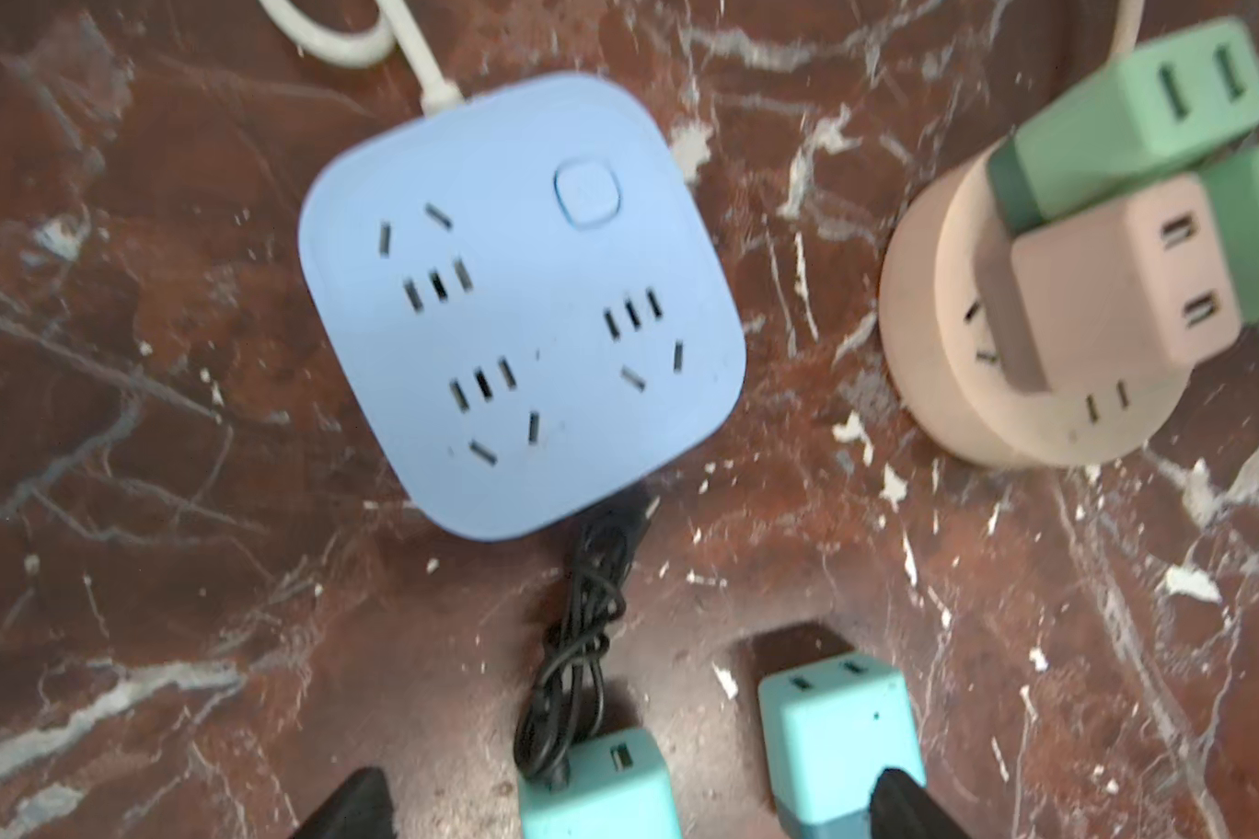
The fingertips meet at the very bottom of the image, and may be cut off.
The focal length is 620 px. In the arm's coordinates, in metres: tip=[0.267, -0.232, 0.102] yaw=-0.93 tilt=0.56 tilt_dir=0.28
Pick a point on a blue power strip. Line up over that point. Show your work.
Blue power strip: pixel (520, 302)
Going straight down, the gripper lands at: (569, 673)
Offset right in the image: about -0.014 m
Offset up in the image: about 0.089 m
Image right, in the arm's axes = (cos(yaw), sin(yaw)) = (cos(-0.93), sin(-0.93)) = (0.598, -0.802)
Image up, in the arm's axes = (-sin(yaw), cos(yaw)) = (0.802, 0.598)
Move = offset right * image right + offset up * image up = -0.014 * (0.598, -0.802) + 0.089 * (0.802, 0.598) = (0.063, 0.064) m
New position = tip + move = (0.267, -0.232) + (0.063, 0.064) = (0.330, -0.168) m
Distance to move = sqrt(0.063^2 + 0.064^2) = 0.090 m
Lined up before the move (within 0.02 m)? 0.090 >= 0.02, so no
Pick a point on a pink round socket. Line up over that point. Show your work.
Pink round socket: pixel (1026, 403)
Going straight down, the gripper lands at: (569, 673)
Offset right in the image: about 0.137 m
Offset up in the image: about 0.070 m
Image right, in the arm's axes = (cos(yaw), sin(yaw)) = (cos(-0.93), sin(-0.93)) = (0.598, -0.802)
Image up, in the arm's axes = (-sin(yaw), cos(yaw)) = (0.802, 0.598)
Move = offset right * image right + offset up * image up = 0.137 * (0.598, -0.802) + 0.070 * (0.802, 0.598) = (0.138, -0.068) m
New position = tip + move = (0.267, -0.232) + (0.138, -0.068) = (0.405, -0.300) m
Distance to move = sqrt(0.138^2 + (-0.068)^2) = 0.154 m
Lined up before the move (within 0.02 m)? 0.154 >= 0.02, so no
